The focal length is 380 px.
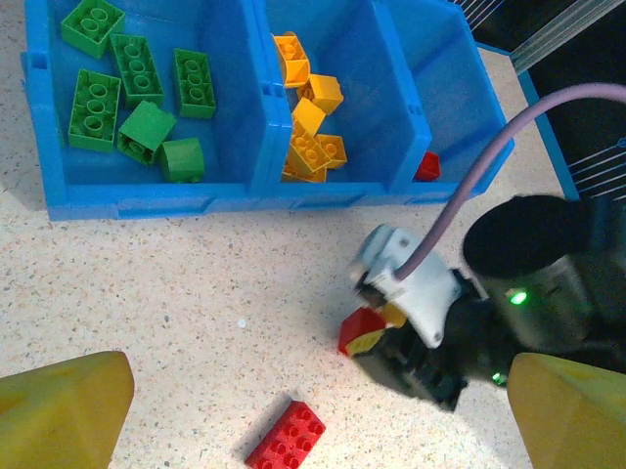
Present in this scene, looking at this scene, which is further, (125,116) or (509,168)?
(509,168)

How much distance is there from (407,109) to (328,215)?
0.444 feet

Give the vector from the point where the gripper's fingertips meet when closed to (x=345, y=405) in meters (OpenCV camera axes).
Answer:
(0.030, 0.128, 0.265)

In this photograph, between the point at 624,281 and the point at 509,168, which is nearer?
the point at 624,281

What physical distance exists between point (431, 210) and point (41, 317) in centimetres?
43.2

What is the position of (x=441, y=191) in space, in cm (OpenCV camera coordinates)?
(14.7, -4.8, 43.4)

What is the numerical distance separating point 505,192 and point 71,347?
1.967 ft

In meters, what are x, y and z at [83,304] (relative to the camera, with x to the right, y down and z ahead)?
(-0.172, 0.053, 0.283)

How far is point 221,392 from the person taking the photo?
31.0 cm

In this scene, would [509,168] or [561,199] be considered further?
[509,168]

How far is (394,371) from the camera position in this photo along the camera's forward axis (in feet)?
0.921

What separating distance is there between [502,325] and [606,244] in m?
0.100

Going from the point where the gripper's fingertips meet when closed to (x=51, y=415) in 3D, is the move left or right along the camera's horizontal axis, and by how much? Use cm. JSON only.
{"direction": "left", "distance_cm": 4.8}

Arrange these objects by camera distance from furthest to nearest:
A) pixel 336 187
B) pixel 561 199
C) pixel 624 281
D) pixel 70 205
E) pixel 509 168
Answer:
pixel 509 168, pixel 336 187, pixel 70 205, pixel 561 199, pixel 624 281

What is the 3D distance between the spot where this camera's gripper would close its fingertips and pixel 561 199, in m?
0.155

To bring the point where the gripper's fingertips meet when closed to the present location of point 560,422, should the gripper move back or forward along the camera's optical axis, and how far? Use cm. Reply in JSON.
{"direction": "back", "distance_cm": 1.9}

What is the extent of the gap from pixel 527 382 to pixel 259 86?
0.855ft

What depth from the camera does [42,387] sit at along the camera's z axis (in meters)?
0.071

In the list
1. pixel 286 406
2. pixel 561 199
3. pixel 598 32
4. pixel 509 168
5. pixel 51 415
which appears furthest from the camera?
pixel 598 32

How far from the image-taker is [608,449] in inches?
2.46

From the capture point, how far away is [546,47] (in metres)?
0.751

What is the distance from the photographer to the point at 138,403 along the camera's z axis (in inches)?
11.04

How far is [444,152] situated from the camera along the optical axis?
50.8cm

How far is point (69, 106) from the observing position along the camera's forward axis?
319mm

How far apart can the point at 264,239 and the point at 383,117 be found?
6.81 inches

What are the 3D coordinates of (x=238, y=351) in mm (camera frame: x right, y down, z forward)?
(-64, 101, 327)

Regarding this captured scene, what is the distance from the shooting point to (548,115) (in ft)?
2.567
